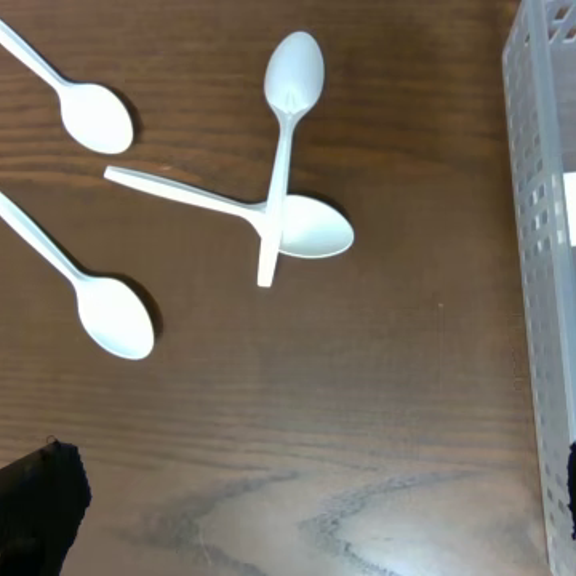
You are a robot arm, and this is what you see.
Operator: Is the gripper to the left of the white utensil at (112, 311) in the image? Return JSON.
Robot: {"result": false}
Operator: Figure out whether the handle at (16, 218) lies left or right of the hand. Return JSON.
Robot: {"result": "left"}
